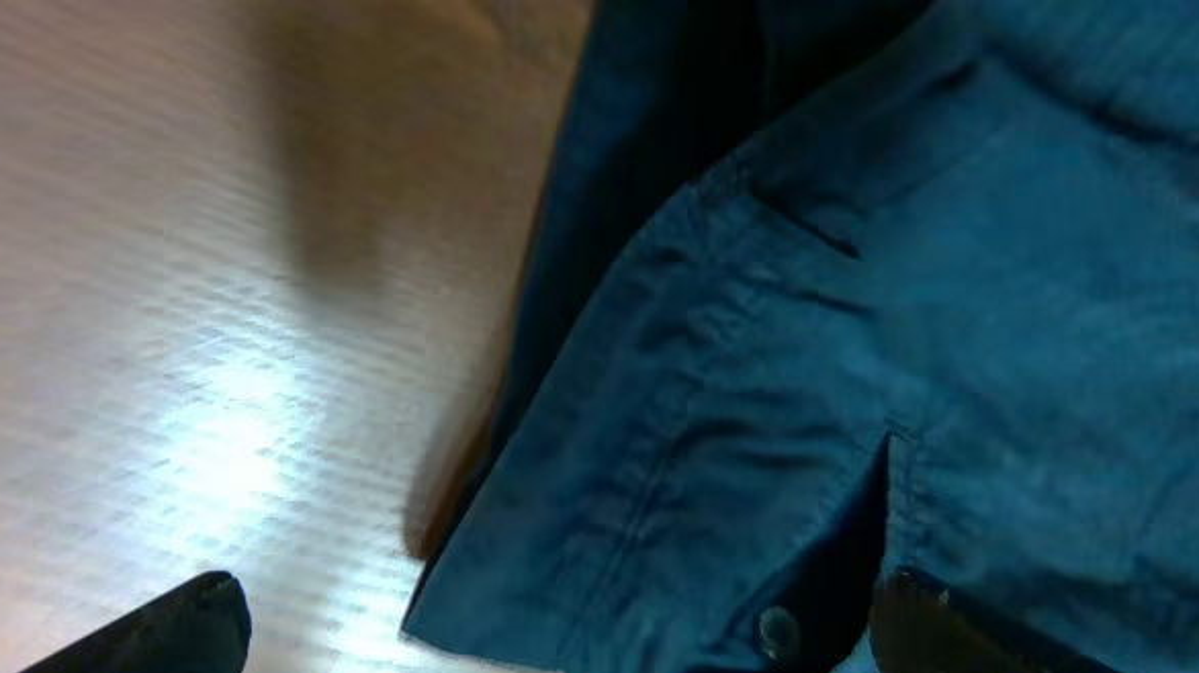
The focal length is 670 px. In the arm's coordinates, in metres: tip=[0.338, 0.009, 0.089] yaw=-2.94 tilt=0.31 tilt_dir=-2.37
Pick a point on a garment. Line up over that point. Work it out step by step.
Garment: pixel (872, 379)
Spot straight below the gripper: (466, 389)
Error right in the image ≈ 0.131 m
Error up in the image ≈ -0.005 m
Image right, in the arm's axes = (cos(yaw), sin(yaw)) = (cos(-2.94), sin(-2.94)) = (-0.980, -0.200)
Image up, in the arm's axes = (-sin(yaw), cos(yaw)) = (0.200, -0.980)
Move = error right × image right + error up × image up = 0.131 × (-0.980, -0.200) + (-0.005) × (0.200, -0.980) = (-0.129, -0.021) m
New position = tip + move = (0.338, 0.009) + (-0.129, -0.021) = (0.209, -0.012) m
Length of the move = √((-0.129)² + (-0.021)²) = 0.131 m
Already lined up (within 0.02 m)? 0.131 ≥ 0.02, so no
